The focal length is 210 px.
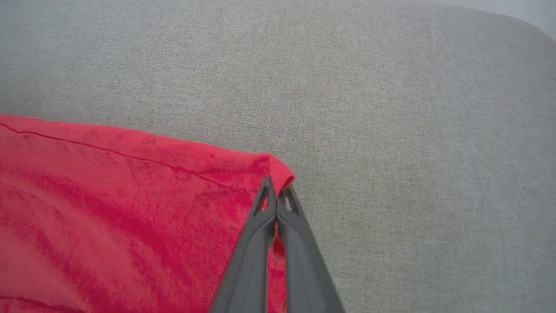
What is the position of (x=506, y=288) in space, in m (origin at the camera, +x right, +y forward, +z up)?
(0.186, 0.160, -0.107)

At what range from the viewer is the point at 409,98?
0.21m

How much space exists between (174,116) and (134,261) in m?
0.12

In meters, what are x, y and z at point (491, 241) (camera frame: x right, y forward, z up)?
(0.179, 0.170, -0.071)

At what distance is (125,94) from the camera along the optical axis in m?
0.21

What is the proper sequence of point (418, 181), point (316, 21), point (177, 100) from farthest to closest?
point (316, 21) → point (177, 100) → point (418, 181)

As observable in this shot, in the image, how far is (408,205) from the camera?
0.576 feet

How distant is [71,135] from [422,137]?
12.43 inches

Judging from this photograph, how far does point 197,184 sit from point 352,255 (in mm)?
135

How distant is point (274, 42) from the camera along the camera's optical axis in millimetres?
232

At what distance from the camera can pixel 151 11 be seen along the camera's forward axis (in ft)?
0.84

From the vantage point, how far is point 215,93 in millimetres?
207

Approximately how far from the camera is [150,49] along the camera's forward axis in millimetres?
229

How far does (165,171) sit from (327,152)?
0.454ft

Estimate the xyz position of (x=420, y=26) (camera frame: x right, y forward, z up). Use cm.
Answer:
(17.5, 25.3, 15.7)

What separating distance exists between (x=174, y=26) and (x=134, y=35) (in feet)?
0.15

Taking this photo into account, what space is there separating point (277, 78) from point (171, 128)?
11.1 cm

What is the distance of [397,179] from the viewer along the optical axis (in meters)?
0.18

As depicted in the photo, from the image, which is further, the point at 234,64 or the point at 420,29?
the point at 420,29

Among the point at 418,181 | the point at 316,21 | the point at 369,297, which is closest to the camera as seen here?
the point at 369,297

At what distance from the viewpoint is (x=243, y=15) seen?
0.823 feet

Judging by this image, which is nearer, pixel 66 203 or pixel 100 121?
pixel 66 203

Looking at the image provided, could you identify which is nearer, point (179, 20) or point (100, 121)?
point (100, 121)
